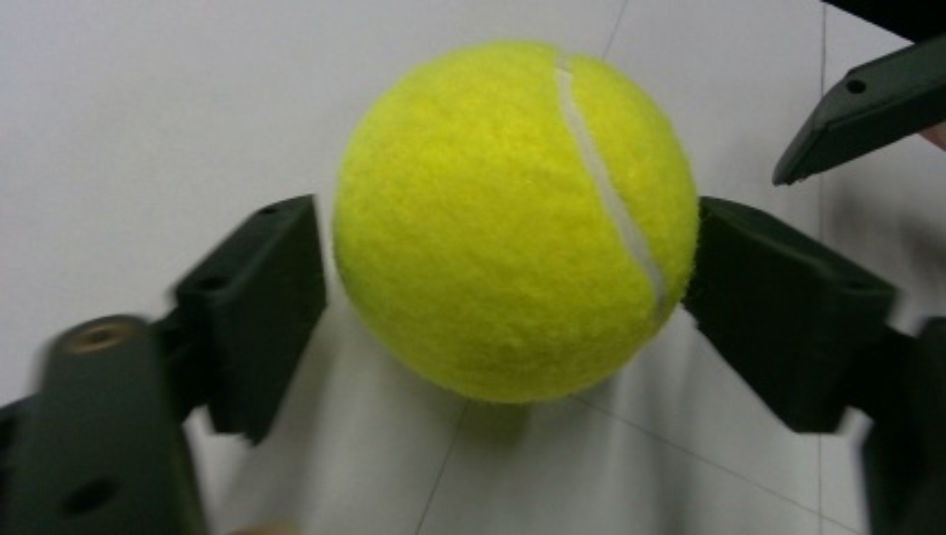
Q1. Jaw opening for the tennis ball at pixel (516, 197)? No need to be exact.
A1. 2 inches

